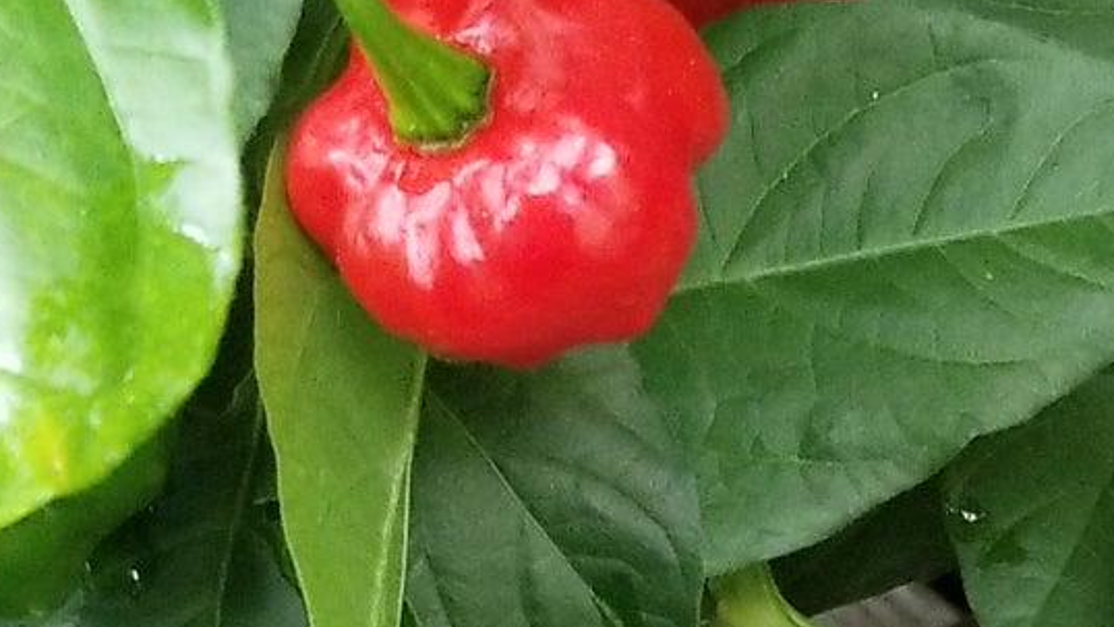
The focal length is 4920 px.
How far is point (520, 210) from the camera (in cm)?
45.0
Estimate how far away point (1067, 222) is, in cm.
51.4
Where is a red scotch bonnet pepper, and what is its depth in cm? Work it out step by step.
Pixel: (520, 160)
Opposite edges: (384, 325), (665, 1)
Size in the image = √((665 − 384)² + (325 − 1)²) = 429 px
Physical size ≈ 4.0 cm
Distance from the camera = focal length × physical size / size in the image = 4920 × 4.0 / 429 = 45.9 cm
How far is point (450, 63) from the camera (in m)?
0.45
